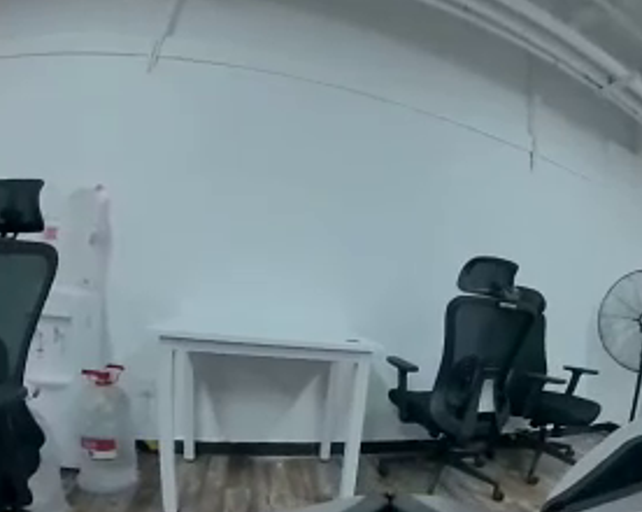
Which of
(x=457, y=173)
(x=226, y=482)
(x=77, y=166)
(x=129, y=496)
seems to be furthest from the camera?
(x=457, y=173)

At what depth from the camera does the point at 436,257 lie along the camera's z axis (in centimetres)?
195.5

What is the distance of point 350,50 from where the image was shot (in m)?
1.989

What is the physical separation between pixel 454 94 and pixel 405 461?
224.8 centimetres

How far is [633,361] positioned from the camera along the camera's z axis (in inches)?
72.88

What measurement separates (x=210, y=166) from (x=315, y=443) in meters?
1.551

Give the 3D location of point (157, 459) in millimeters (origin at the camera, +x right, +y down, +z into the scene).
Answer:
(-859, 969, 1525)

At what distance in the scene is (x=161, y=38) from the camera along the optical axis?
1.800m

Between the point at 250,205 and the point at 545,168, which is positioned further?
the point at 545,168

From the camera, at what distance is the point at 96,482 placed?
3.905ft

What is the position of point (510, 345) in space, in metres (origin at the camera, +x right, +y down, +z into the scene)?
(0.857, 0.386, 1.407)

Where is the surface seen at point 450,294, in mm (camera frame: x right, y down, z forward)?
(748, 209, 1950)

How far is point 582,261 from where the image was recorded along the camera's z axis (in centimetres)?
217.9

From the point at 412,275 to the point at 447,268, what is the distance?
0.755 feet

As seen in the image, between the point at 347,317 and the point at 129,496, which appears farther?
the point at 347,317

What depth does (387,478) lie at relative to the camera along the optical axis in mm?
1510

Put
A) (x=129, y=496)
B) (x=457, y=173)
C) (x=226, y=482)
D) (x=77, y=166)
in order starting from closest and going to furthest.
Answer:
(x=129, y=496) → (x=226, y=482) → (x=77, y=166) → (x=457, y=173)

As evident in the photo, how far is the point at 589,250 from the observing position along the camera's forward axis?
220.5 centimetres

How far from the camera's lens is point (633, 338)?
189.2 cm

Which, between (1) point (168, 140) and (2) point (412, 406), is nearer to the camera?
(2) point (412, 406)

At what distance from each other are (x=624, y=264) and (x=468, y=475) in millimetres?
2220

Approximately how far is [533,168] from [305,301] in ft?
5.808

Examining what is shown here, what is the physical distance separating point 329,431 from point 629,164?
3.270 meters
